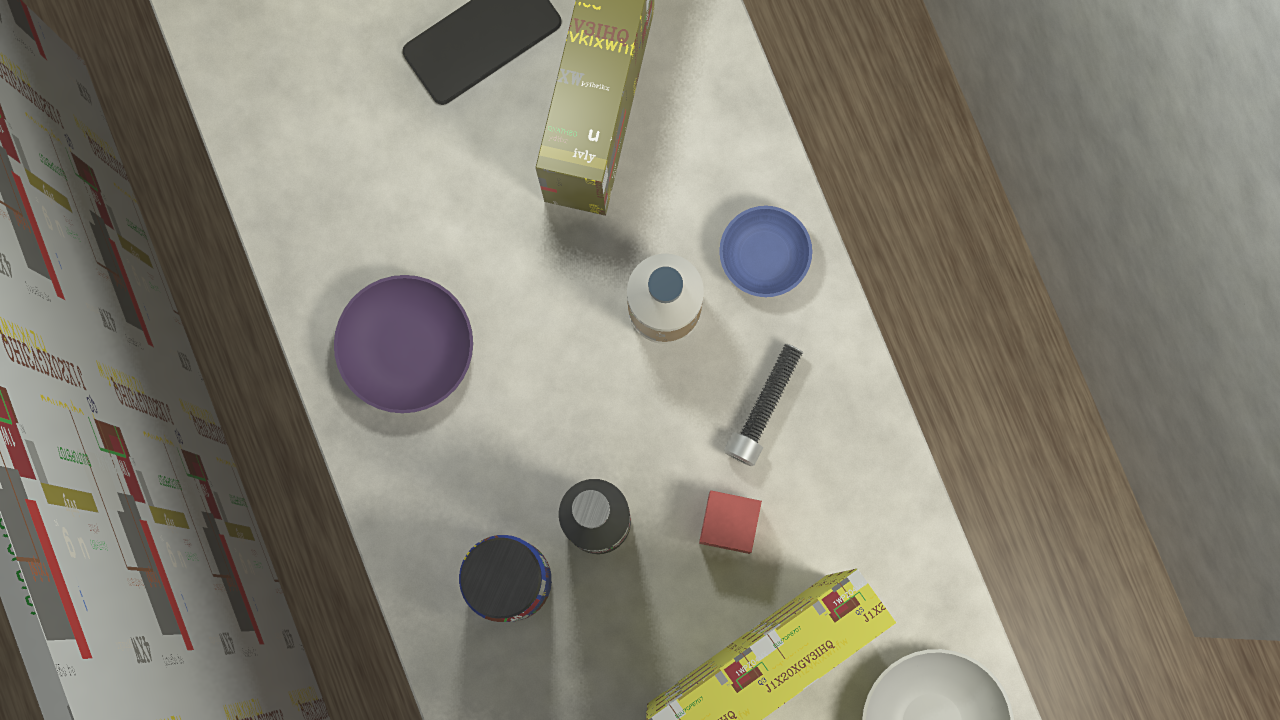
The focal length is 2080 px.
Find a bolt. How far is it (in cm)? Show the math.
Position in the image: (763, 409)
Endpoints: (737, 460), (794, 347)
Size in the image = √((794 - 737)² + (460 - 347)²) = 127 px
True size ≈ 11.7 cm
Depth = focal length · true size / size in the image = 2080 · 11.7 / 127 = 191.6 cm
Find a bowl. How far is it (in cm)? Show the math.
Position in the image: (403, 344)
Endpoints: (334, 344), (472, 344)
Size in the image = 472 - 334 = 138 px
True size ≈ 12.6 cm
Depth = focal length · true size / size in the image = 2080 · 12.6 / 138 = 189.9 cm
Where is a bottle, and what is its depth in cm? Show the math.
Position in the image: (595, 516)
Endpoints: (571, 541), (620, 491)
Size in the image = √((620 - 571)² + (541 - 491)²) = 70 px
True size ≈ 5.8 cm
Depth = focal length · true size / size in the image = 2080 · 5.8 / 70 = 172.3 cm
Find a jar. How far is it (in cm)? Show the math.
Position in the image: (505, 579)
Endpoints: (459, 578), (551, 578)
Size in the image = 551 - 459 = 92 px
True size ≈ 7.9 cm
Depth = focal length · true size / size in the image = 2080 · 7.9 / 92 = 178.6 cm
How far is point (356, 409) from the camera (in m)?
1.910
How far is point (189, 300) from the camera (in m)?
2.609
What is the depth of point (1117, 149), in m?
2.096
